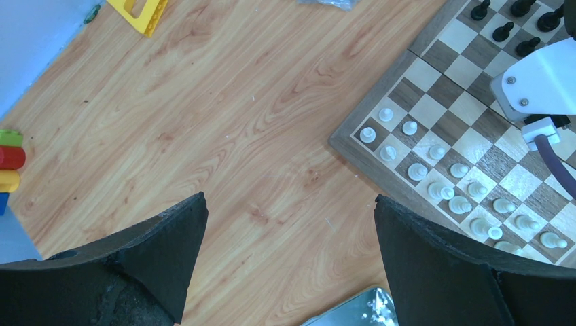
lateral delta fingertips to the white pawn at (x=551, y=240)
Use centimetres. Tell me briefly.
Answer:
For the white pawn at (x=551, y=240): 26.6 centimetres right.
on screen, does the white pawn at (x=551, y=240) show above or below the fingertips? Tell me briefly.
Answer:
The white pawn at (x=551, y=240) appears below the fingertips in the picture.
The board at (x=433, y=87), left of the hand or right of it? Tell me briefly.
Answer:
right
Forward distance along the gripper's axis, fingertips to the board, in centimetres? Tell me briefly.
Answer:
Roughly 19.9 centimetres ahead of the tips.
